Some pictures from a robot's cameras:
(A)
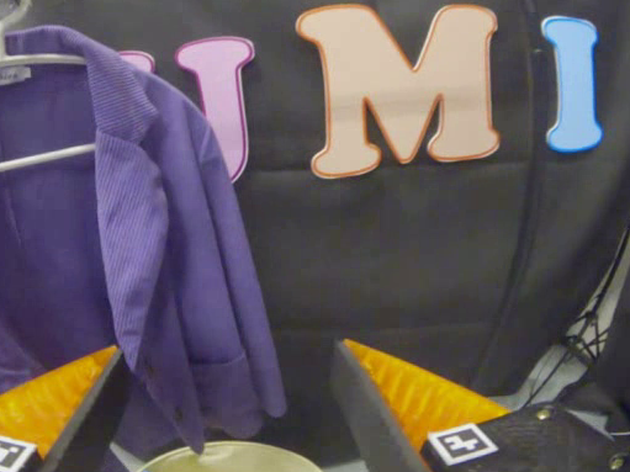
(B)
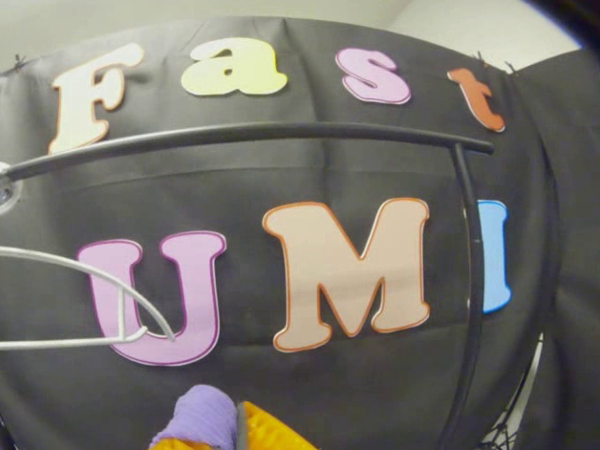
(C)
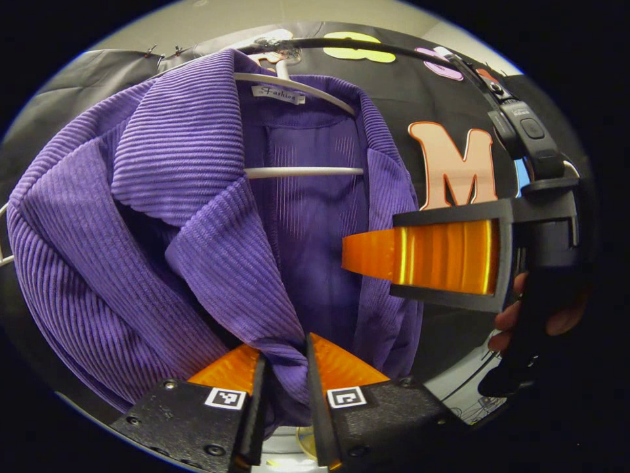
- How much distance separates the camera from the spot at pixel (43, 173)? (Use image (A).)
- 0.262 m
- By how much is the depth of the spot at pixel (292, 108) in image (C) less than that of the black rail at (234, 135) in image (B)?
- 0.095 m
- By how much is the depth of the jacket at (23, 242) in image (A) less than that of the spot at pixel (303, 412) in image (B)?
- 0.252 m
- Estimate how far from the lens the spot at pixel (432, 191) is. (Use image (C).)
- 0.441 m
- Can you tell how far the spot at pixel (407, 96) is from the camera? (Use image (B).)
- 0.702 m
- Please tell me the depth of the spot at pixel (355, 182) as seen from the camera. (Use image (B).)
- 0.605 m
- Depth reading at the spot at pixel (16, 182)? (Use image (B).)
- 0.179 m
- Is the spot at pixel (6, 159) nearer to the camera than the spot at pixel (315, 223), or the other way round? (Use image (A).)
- the spot at pixel (6, 159)
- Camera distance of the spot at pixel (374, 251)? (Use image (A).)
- 0.711 m
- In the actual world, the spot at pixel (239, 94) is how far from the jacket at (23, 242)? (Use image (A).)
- 0.414 m
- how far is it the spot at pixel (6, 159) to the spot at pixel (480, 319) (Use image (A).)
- 0.898 m
